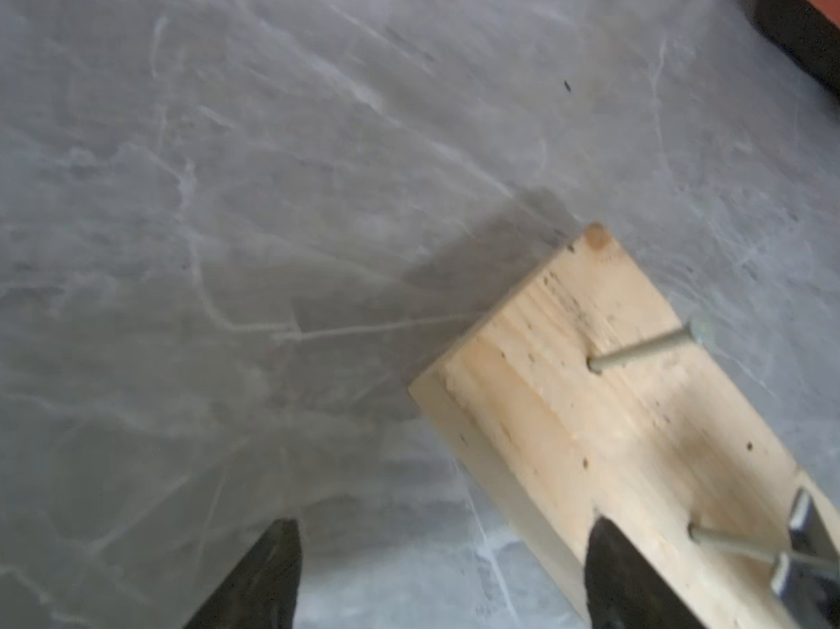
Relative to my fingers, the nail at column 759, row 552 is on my right.
